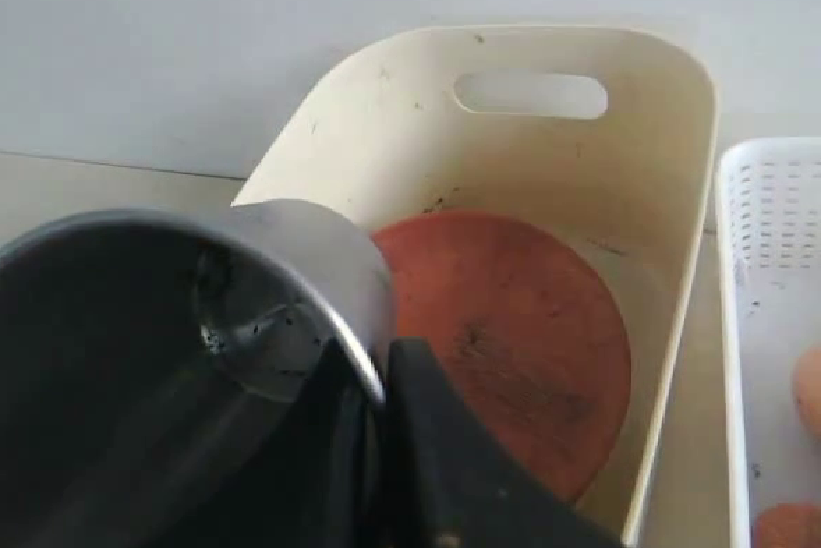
lateral delta fingertips to the round brown plate @ (519, 321)
=> 6.3 centimeters to the right
How far ahead of the fingertips is the round brown plate @ (519, 321), measured along the gripper's pointing direction?
=> 15.5 centimeters
Report the distance the egg @ (807, 374) lies ahead of the fingertips along the gripper's heading.
=> 13.8 centimeters
How far do I need to slide sideways to line up with the egg @ (807, 374)?
=> 17.8 centimeters to the right
